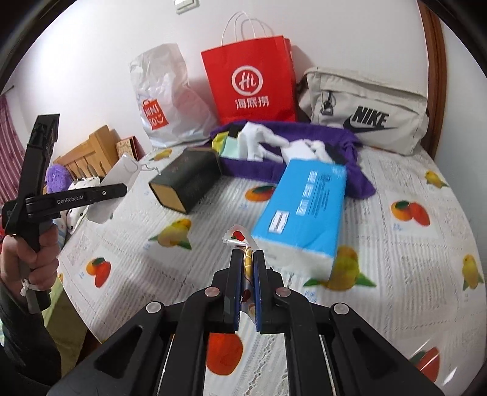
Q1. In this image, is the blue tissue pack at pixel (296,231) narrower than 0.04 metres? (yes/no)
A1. No.

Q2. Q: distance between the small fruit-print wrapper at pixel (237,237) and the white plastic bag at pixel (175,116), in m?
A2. 0.469 metres.

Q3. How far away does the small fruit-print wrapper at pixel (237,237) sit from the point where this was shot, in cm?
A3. 14.3 centimetres.

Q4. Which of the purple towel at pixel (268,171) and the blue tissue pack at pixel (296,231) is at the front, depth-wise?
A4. The blue tissue pack.

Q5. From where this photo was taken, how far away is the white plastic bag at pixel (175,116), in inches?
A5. 18.1 inches.

